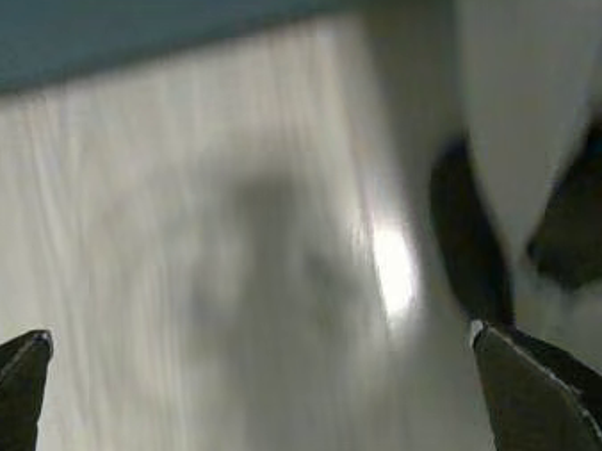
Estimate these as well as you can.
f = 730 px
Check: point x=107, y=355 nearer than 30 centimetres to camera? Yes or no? No.
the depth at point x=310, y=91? Estimated at 52.3 centimetres.
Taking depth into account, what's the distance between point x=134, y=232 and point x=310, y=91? It comes to 16.3 centimetres.
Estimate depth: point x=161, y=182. The depth is 52.5 centimetres.
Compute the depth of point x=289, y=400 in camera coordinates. Point x=289, y=400 sits about 51.8 centimetres away.
